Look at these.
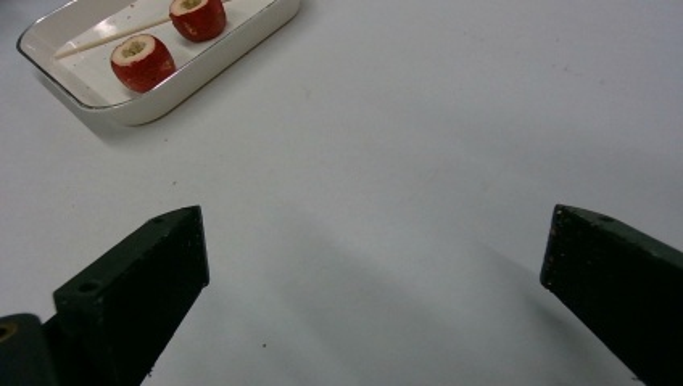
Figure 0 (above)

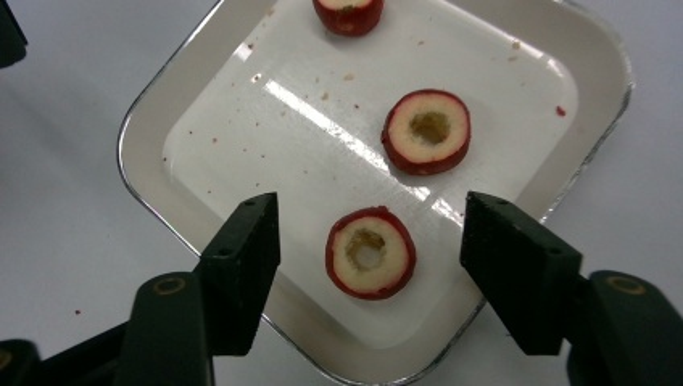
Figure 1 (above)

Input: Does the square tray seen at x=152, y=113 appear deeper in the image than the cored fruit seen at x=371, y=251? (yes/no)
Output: yes
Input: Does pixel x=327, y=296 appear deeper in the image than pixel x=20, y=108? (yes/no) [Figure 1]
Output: no
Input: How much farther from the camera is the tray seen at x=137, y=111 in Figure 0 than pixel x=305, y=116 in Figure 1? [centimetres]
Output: 2.4 cm
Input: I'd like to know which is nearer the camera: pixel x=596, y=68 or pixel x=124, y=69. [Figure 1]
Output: pixel x=596, y=68
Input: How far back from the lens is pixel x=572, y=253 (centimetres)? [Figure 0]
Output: around 7.7 cm
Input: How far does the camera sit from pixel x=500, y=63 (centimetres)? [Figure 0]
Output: around 16.3 cm
